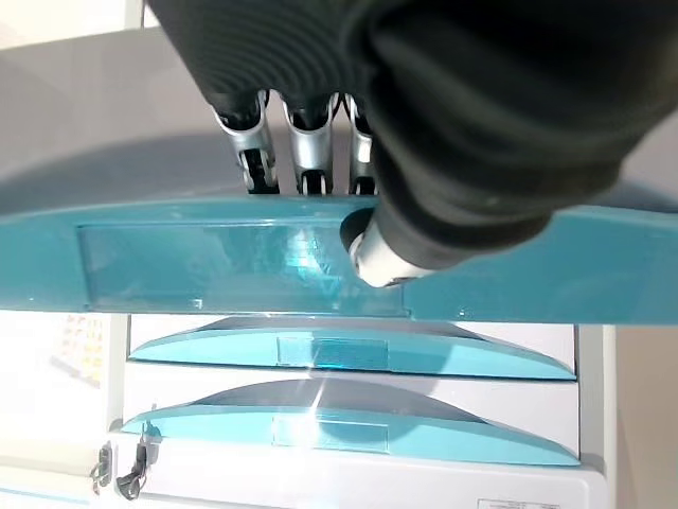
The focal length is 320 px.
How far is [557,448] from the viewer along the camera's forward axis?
0.819 ft

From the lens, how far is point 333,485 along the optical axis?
0.269 m

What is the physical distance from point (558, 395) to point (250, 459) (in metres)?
0.254

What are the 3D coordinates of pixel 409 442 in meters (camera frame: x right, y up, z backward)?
(0.061, -0.130, -0.259)

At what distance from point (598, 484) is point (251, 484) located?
0.883 feet

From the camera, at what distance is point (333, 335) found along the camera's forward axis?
0.877ft

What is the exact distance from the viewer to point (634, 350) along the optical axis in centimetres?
25.0

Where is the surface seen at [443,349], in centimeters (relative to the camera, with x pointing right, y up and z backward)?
(8.5, -5.4, -24.9)

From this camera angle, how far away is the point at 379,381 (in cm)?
26.4

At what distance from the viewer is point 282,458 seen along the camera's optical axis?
27.4 centimetres

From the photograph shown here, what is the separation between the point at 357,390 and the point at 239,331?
0.107 m

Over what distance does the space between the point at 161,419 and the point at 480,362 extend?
0.276 meters

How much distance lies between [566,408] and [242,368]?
0.255m

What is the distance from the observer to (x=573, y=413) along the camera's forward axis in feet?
0.823

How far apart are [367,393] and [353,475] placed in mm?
67

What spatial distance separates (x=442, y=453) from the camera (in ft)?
0.839

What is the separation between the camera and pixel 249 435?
273 millimetres

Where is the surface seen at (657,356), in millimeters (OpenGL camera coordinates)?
(246, -60, -248)
